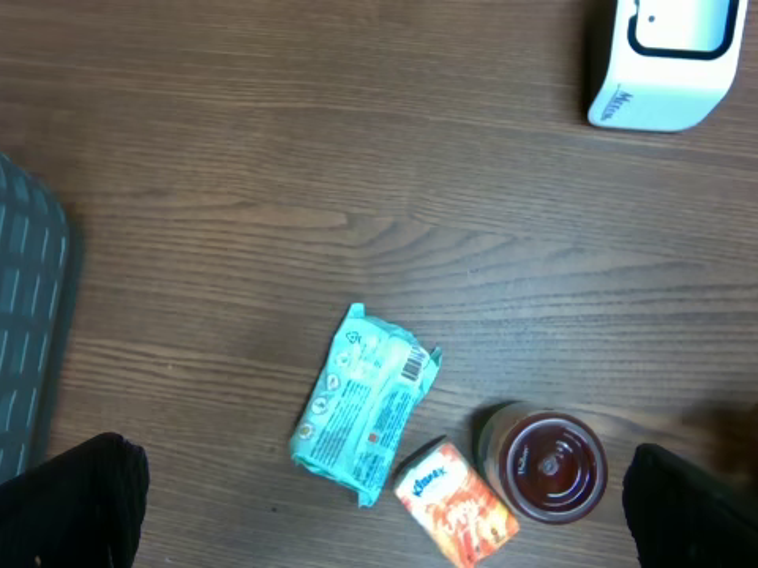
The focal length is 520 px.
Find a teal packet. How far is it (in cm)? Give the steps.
Pixel: (381, 369)
Edge pixels: (327, 476), (399, 327)
Span in pixels = √((399 - 327)² + (476 - 327)²) = 165 px
Real span ≈ 11.4 cm
Distance from the camera = focal length · real span / span in pixels = 520 · 11.4 / 165 = 35.9 cm
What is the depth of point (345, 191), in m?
0.41
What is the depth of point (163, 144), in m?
0.42
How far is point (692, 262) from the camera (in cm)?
39.9
